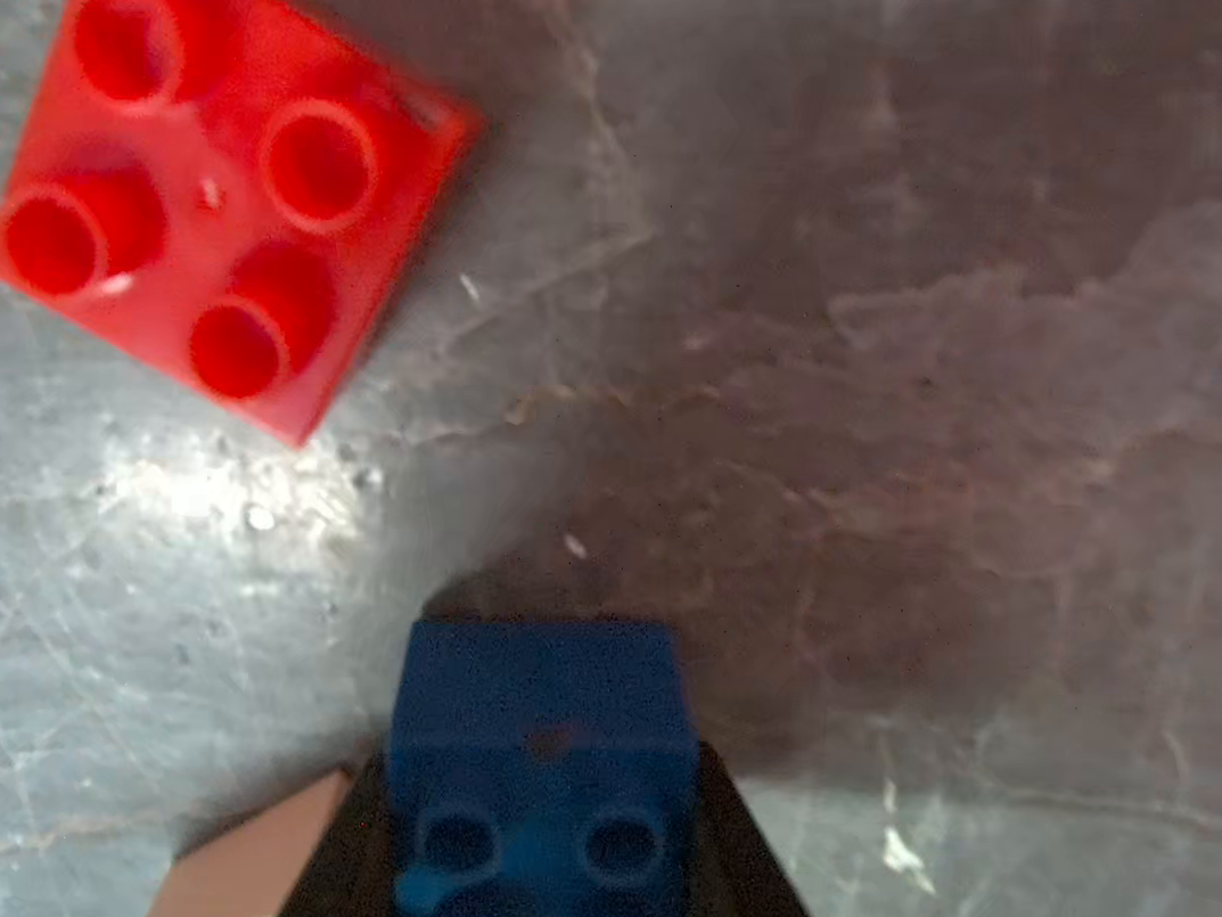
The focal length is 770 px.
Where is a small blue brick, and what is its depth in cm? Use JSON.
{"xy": [539, 767], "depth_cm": 7.7}
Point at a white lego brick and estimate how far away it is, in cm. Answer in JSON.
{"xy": [220, 895], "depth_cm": 9.8}
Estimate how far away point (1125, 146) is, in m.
0.078
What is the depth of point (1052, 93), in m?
0.076
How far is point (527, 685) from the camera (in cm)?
8.5
